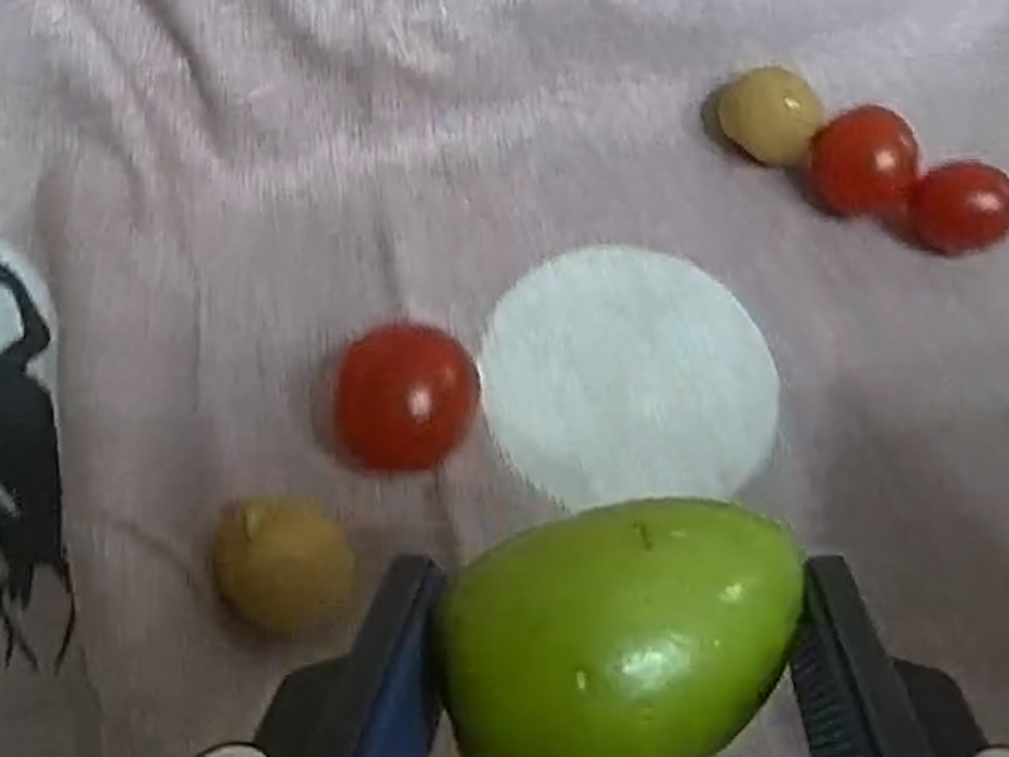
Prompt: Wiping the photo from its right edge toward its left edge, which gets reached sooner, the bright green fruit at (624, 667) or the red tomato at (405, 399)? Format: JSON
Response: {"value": "the bright green fruit"}

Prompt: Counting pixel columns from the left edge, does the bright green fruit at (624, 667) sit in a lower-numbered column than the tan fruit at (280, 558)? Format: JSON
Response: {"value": "no"}

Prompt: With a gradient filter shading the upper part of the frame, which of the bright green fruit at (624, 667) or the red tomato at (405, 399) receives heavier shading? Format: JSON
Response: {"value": "the red tomato"}

